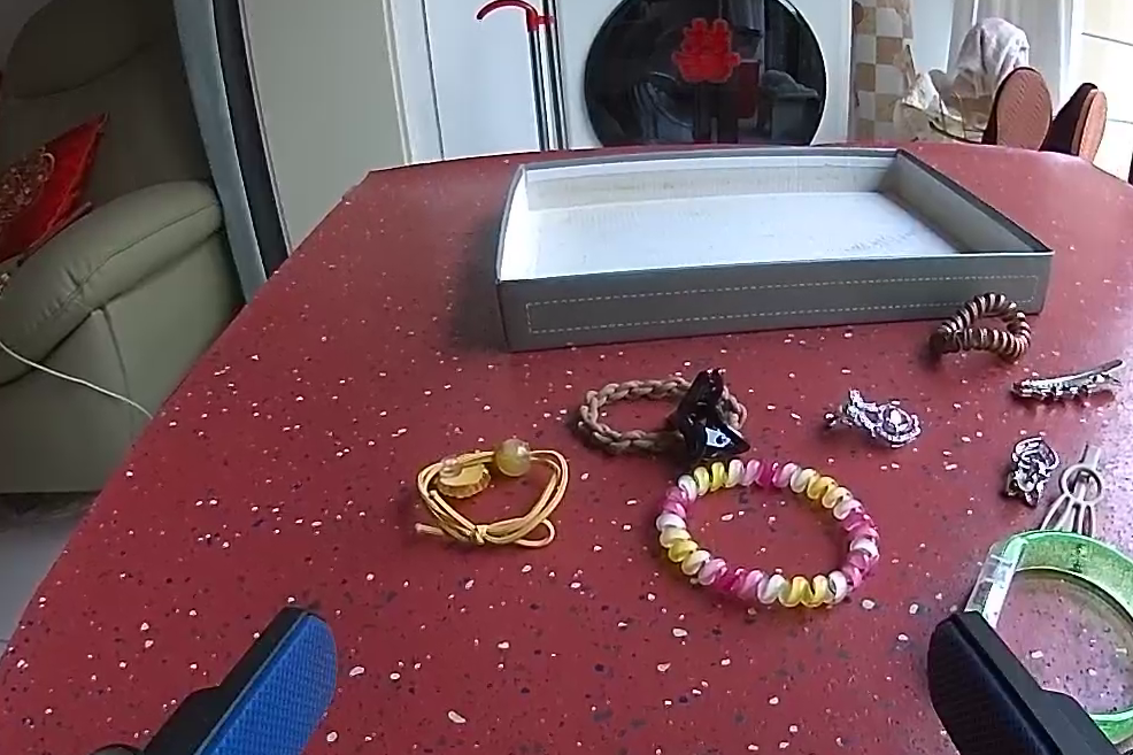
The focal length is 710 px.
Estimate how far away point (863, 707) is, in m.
0.172
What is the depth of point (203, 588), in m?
0.218
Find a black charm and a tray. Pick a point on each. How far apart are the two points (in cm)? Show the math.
Black charm: at (700, 425), depth ≈ 25.2 cm
Tray: at (693, 238), depth ≈ 43.9 cm
Gap in the image plane ≈ 11.5 cm
Depth gap = 43.9 − 25.2 = 18.7 cm
Straight-line distance = √(gap in the image plane² + depth gap²) = √(11.5² + 18.7²) = 22.0 cm
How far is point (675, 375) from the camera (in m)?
0.313
